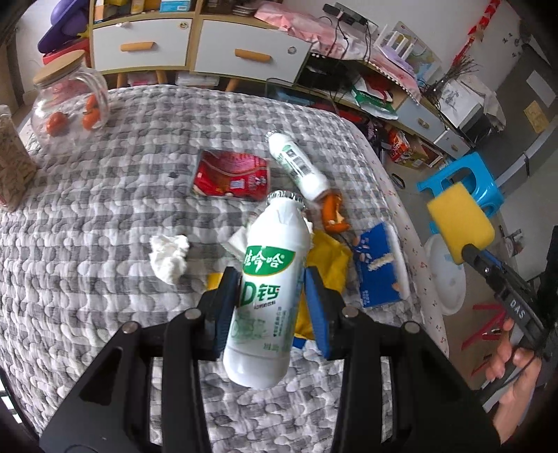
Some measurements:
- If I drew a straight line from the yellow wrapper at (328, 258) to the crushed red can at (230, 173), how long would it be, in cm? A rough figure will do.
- 14 centimeters.
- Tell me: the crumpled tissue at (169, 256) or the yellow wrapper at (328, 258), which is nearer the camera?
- The crumpled tissue.
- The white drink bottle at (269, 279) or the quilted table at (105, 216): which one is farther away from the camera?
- The quilted table.
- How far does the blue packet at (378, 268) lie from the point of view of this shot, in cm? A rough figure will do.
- 22 centimeters.
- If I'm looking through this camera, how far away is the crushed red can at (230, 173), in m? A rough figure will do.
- 0.23 meters.
